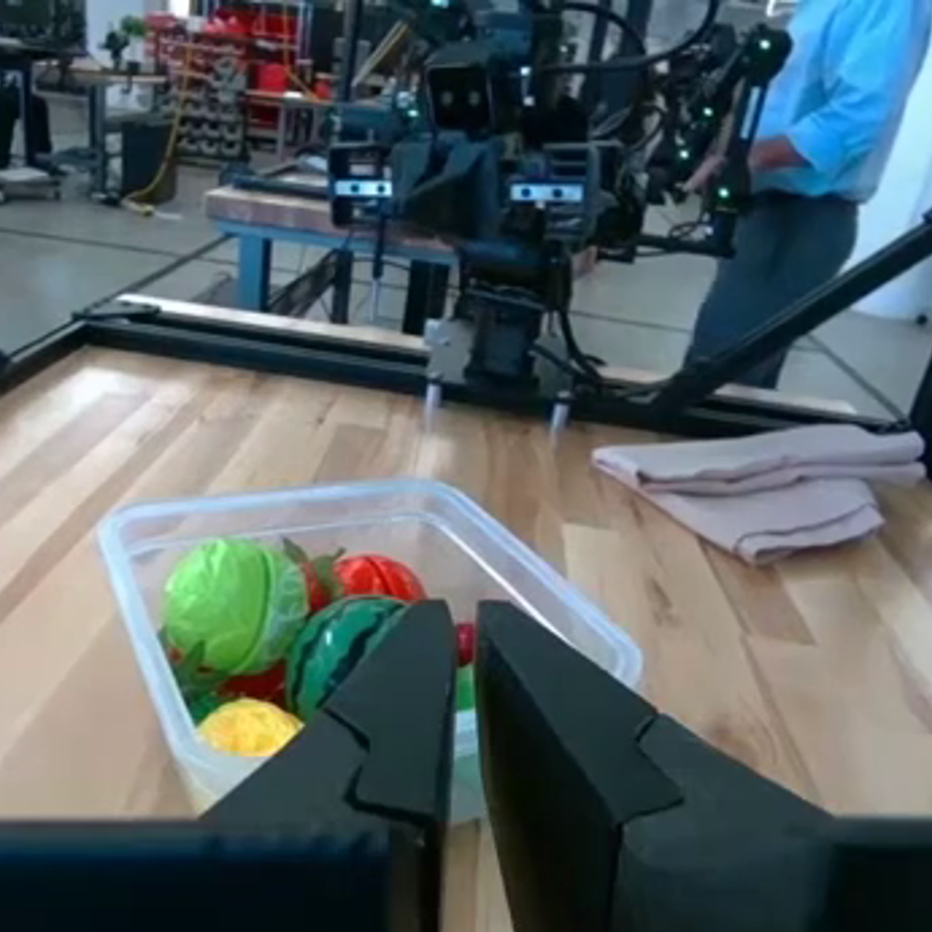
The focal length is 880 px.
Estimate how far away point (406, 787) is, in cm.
6.2
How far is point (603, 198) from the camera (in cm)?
55.6
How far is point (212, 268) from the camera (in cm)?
427.3
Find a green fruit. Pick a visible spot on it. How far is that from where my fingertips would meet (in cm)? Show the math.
Where the fingertips would meet: at (479, 648), depth ≈ 11.0 cm
Green fruit: at (352, 622), depth ≈ 31.6 cm
Ahead = object depth - fingertip depth = 31.6 - 11.0 = 20.6 cm
Right of the fingertips ≈ -2.7 cm
Down from the fingertips ≈ 2.7 cm
Distance = √(ahead² + right² + down²) = √(20.6² + (-2.7)² + 2.7²) = 21.0 cm
